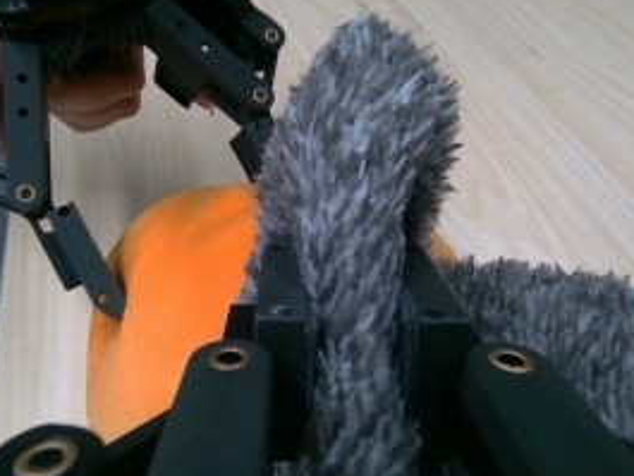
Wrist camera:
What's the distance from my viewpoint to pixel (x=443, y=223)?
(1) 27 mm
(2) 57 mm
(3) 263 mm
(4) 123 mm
3
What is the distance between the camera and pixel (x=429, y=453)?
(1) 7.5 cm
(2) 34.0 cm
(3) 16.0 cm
1
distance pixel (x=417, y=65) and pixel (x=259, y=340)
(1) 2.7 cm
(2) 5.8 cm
2
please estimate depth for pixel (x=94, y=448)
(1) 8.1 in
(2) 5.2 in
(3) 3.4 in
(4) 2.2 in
4
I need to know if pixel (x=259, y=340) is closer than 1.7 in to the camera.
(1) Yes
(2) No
2
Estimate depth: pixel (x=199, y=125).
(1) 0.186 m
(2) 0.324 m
2
